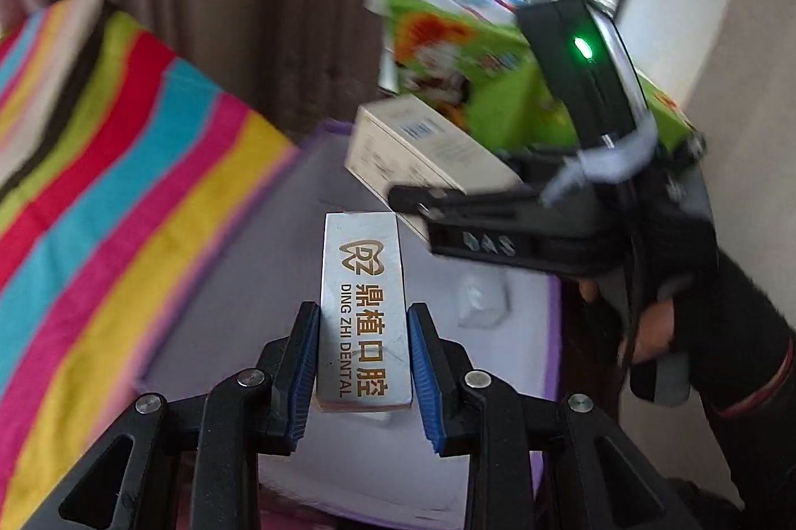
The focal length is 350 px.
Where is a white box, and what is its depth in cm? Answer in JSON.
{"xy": [365, 361], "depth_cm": 10.4}
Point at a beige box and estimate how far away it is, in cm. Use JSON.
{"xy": [403, 141], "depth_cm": 17.5}
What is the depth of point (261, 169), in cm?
29.3
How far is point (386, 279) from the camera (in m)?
0.12
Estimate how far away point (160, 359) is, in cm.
17.4
